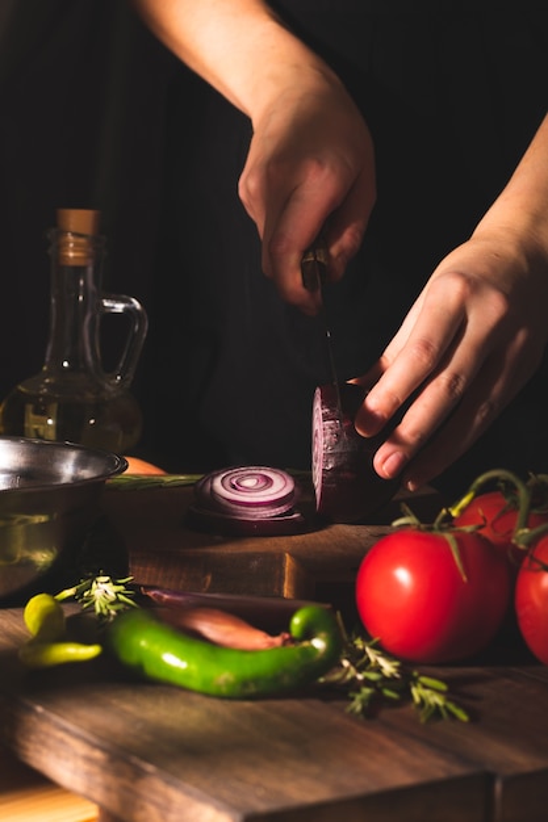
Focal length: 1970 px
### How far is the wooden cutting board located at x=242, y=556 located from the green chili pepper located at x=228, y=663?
Approximately 11.5 in

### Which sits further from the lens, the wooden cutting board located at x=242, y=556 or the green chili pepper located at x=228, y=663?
The wooden cutting board

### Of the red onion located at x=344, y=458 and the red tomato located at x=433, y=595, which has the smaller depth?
The red tomato

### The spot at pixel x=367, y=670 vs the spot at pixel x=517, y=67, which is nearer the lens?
The spot at pixel x=367, y=670

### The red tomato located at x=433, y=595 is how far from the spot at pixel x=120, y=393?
Approximately 22.7 in

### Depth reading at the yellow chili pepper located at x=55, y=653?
Approximately 36.2 in

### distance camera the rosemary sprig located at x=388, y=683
Approximately 35.8 in

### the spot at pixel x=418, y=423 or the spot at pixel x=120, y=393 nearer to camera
The spot at pixel x=418, y=423

